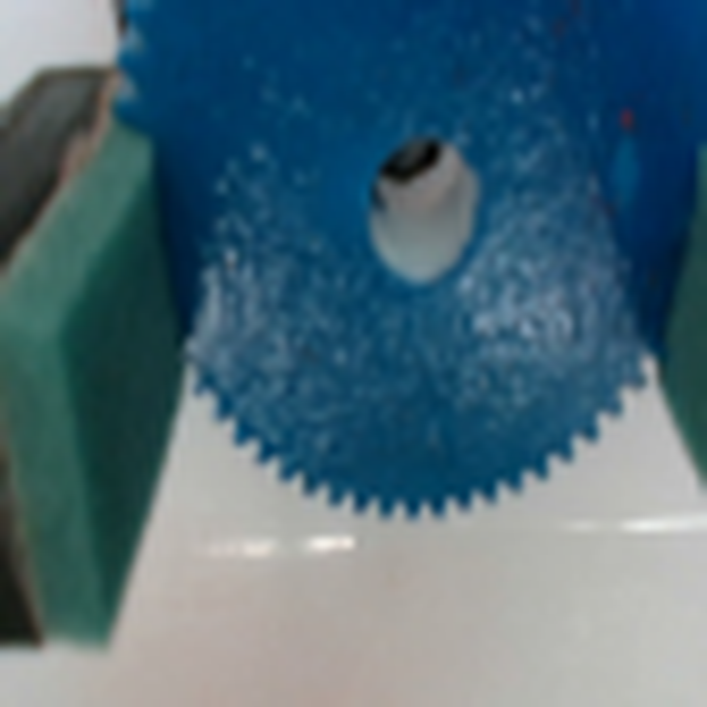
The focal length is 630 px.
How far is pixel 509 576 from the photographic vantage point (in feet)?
1.156

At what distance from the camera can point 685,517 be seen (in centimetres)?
34.4

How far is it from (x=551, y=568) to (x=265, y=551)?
0.168 meters

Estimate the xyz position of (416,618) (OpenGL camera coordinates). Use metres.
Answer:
(0.036, -0.155, -0.354)

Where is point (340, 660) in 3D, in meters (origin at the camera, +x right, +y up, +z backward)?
(-0.009, -0.183, -0.355)

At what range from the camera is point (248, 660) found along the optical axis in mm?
359

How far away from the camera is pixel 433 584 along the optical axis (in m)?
0.353

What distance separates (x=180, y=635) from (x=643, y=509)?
29.0cm

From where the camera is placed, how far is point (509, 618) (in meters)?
0.353

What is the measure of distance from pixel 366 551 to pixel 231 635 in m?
0.101

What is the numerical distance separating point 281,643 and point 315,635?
2.2 cm

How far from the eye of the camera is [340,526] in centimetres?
34.8

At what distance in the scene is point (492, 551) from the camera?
351 mm

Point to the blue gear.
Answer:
(399, 273)

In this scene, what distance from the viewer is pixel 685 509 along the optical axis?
34.3 centimetres
